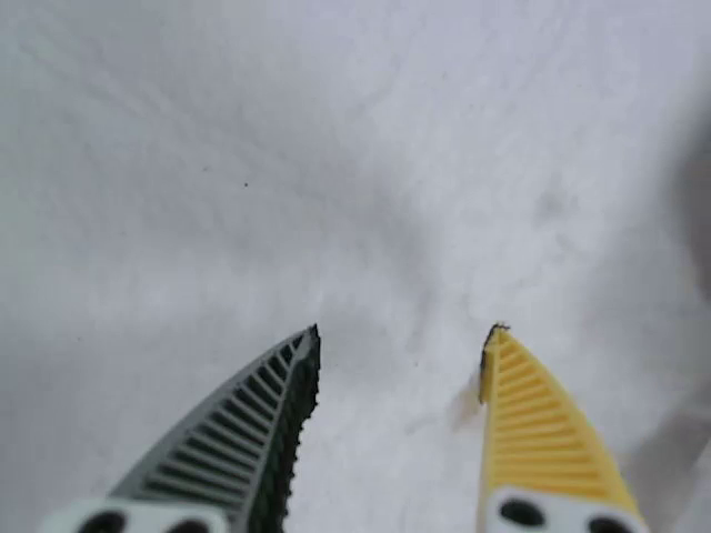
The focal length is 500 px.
From where the camera sits, does the surface at (380, 107) lie nearer than the surface at (143, 506)?
[A] Yes
[B] No
[B]
How far does the camera sit from the surface at (196, 458)?
[A] 8.5 centimetres
[B] 12.1 centimetres
[A]
Give me the difference in range between the surface at (591, 421) and the surface at (266, 442), the first being farther.
[A] 4.5 centimetres
[B] 6.6 centimetres
[C] 3.1 centimetres
[D] 9.6 centimetres
[B]
what is distance of the surface at (280, 355) to the camera
[A] 11.8 centimetres
[B] 23.4 centimetres
[A]
What's the camera's distance to the surface at (676, 360)?
[A] 33.7 centimetres
[B] 15.8 centimetres
[B]
